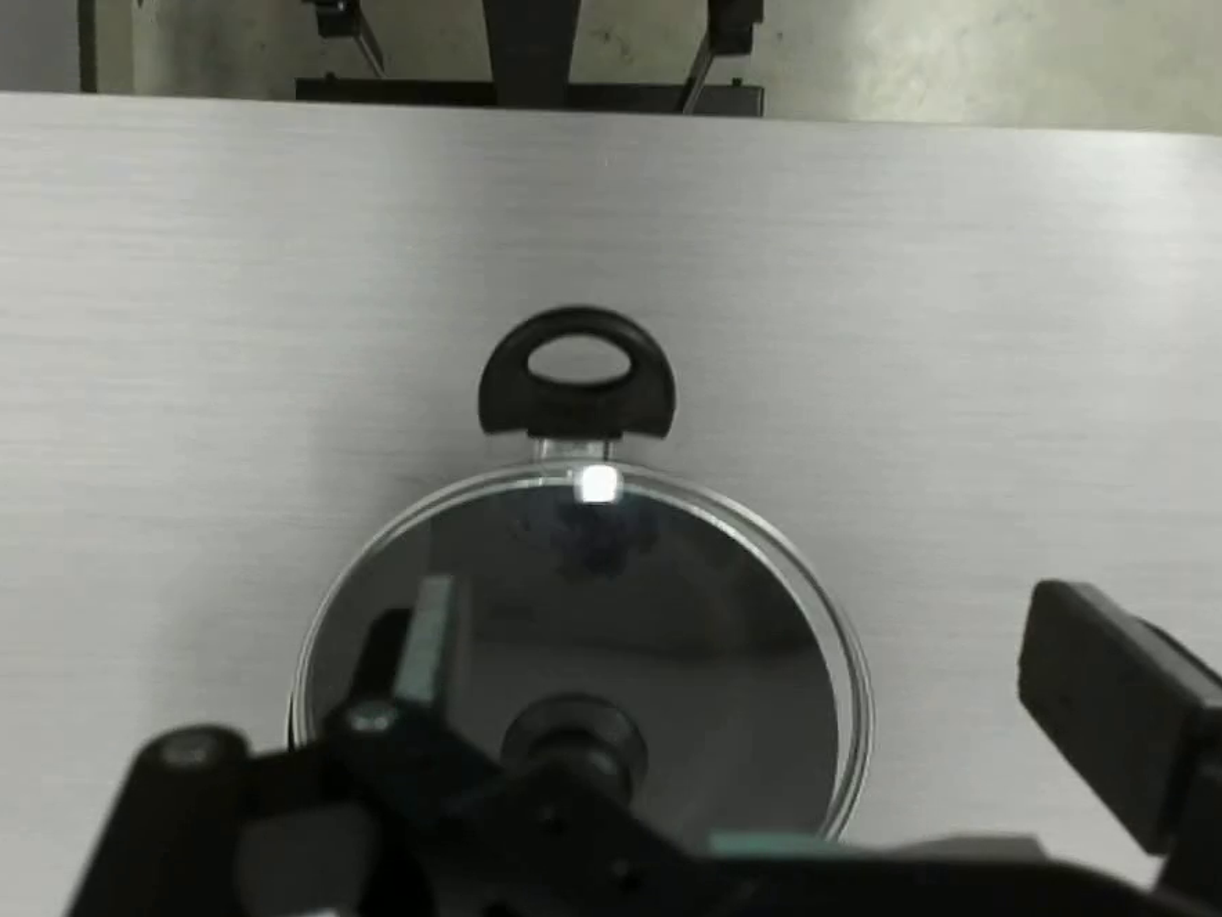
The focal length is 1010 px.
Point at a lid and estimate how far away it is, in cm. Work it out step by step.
Location: (657, 668)
Edges: (405, 511), (851, 635)
Apparent size = √((851 - 405)² + (635 - 511)²) = 463 px
Real size ≈ 19.3 cm
Depth = focal length × real size / apparent size = 1010 × 19.3 / 463 = 42.1 cm
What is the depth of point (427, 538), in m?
0.435
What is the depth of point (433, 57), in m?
1.266
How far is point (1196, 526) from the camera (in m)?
0.545
